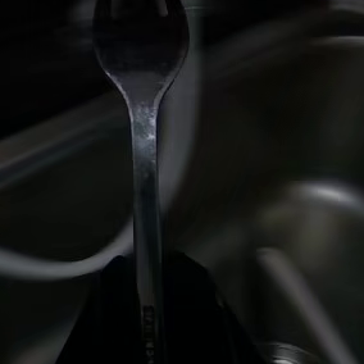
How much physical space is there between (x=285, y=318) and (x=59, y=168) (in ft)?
0.873

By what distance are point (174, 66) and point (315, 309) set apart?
445 mm

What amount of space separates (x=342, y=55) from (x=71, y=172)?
0.294 m

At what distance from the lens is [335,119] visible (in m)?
0.560

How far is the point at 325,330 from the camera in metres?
0.502

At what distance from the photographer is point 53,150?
0.381 metres

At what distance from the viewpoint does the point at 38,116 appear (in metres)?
0.381

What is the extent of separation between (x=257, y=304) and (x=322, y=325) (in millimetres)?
61

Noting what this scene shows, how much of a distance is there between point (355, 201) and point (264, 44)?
209mm

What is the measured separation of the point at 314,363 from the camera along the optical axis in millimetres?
479

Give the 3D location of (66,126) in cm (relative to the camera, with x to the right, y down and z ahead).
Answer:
(-8.8, -4.2, 38.9)

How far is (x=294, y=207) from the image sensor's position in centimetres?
59.4

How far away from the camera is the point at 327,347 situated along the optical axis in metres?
0.488

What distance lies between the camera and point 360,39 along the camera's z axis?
1.725ft

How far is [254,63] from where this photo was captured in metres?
0.486

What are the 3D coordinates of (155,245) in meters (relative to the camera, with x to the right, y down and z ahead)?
(-0.005, 0.012, 0.099)

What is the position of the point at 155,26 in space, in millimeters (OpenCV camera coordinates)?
(-6, -37, 125)

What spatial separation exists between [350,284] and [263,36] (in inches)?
9.99
